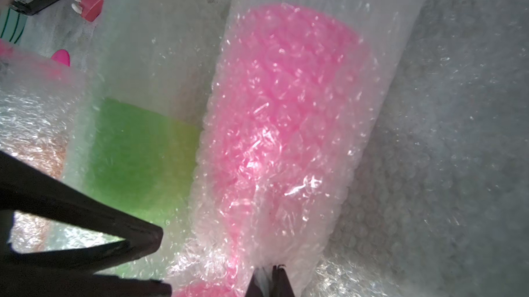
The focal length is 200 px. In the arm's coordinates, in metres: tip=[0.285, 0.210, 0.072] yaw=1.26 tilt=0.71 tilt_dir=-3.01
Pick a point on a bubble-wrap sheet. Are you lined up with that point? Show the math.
Bubble-wrap sheet: at (34, 89)
Going straight down, the gripper lands at: (294, 249)
Error right in the image ≈ -0.196 m
Error up in the image ≈ 0.120 m
Image right, in the arm's axes = (cos(yaw), sin(yaw)) = (cos(1.26), sin(1.26)) = (0.306, 0.952)
Image up, in the arm's axes = (-sin(yaw), cos(yaw)) = (-0.952, 0.306)
Move = error right × image right + error up × image up = -0.196 × (0.306, 0.952) + 0.120 × (-0.952, 0.306) = (-0.174, -0.150) m
Goal = tip + move = (0.285, 0.210) + (-0.174, -0.150) = (0.111, 0.060) m
Distance to move = √((-0.174)² + (-0.150)²) = 0.230 m
Lined up (within 0.02 m)? 0.230 ≥ 0.02, so no
